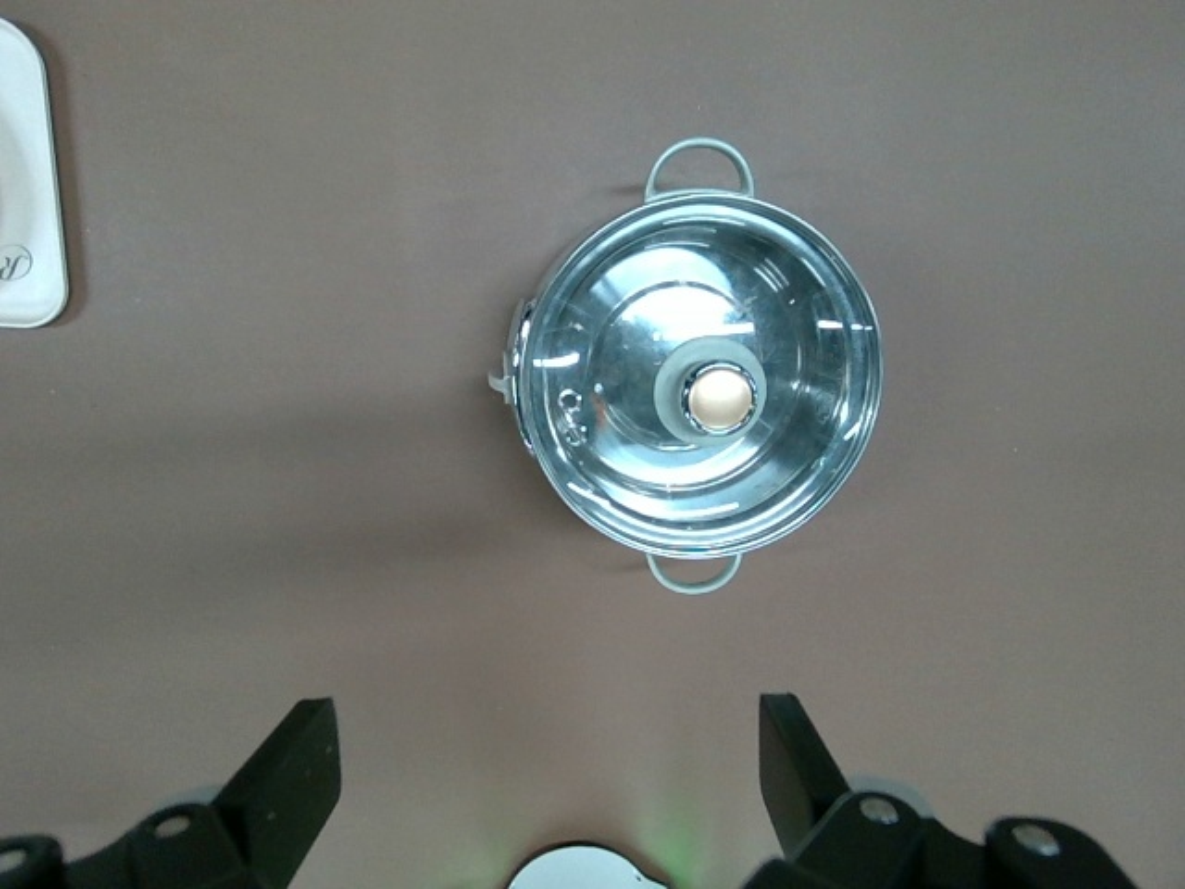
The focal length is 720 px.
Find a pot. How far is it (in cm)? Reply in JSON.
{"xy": [689, 380], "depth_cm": 43.0}
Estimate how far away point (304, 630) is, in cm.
63.2
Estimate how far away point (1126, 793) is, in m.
0.723
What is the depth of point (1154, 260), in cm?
60.6
